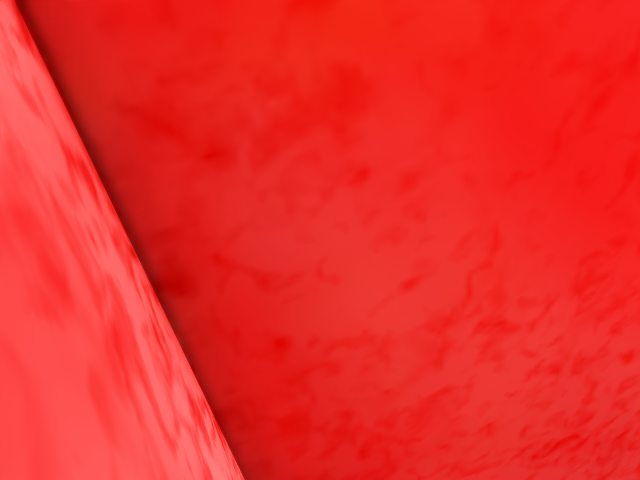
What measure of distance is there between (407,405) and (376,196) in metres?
0.194

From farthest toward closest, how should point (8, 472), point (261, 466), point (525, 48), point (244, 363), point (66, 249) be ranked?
point (261, 466), point (244, 363), point (525, 48), point (66, 249), point (8, 472)

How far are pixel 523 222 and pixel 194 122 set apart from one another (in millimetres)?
220

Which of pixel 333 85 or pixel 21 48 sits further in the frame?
pixel 333 85

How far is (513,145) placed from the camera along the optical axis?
33.2 cm

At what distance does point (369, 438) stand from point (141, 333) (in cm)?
26.7

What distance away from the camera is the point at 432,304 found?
0.384m

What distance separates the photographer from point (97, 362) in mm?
156

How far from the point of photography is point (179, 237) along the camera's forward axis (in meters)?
0.293

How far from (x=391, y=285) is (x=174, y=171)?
157 millimetres

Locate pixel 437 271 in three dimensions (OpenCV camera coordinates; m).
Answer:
(0.075, 0.020, 0.369)

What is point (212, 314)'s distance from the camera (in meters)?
0.327

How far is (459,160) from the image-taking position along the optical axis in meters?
0.325

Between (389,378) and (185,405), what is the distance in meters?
0.180

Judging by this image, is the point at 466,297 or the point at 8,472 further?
the point at 466,297

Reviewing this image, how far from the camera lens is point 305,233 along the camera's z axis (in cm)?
31.8

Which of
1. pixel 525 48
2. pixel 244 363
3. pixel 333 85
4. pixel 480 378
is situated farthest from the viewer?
pixel 480 378

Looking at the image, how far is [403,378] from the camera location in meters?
0.418

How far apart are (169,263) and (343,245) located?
98mm

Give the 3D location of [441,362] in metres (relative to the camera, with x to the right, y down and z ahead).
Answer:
(0.089, 0.090, 0.422)

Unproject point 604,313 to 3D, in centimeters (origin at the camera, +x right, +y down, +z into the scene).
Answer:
(22.6, 5.8, 45.7)

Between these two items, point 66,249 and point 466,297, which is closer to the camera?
point 66,249

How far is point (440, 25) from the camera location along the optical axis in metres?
0.277
